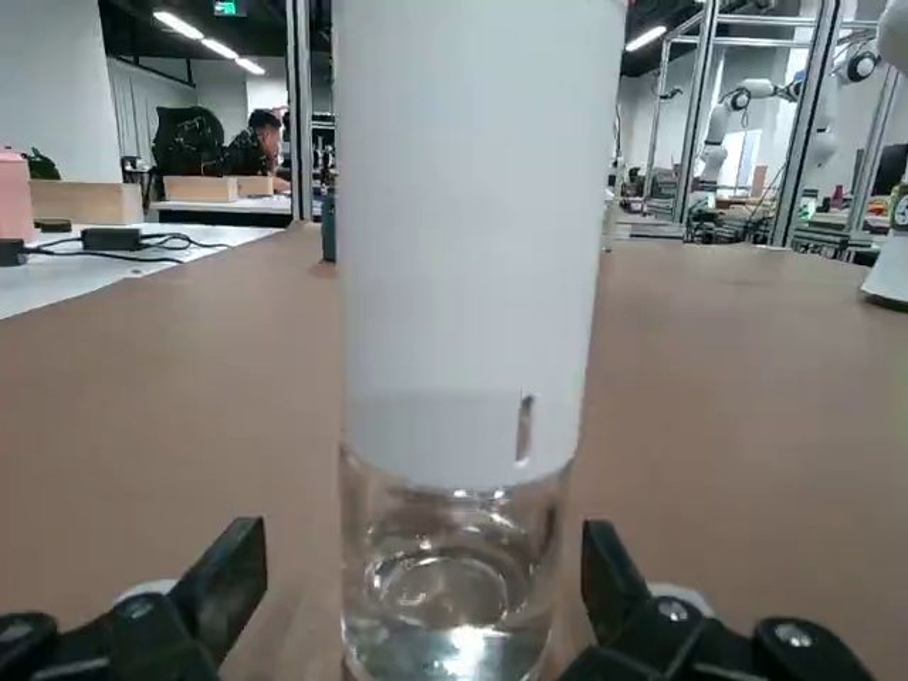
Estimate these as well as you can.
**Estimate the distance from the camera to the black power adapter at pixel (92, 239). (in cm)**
91.4 cm.

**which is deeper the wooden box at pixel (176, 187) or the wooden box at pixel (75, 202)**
The wooden box at pixel (176, 187).

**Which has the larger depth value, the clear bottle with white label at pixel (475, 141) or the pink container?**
The pink container.

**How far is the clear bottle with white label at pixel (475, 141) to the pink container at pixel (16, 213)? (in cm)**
113.1 cm.

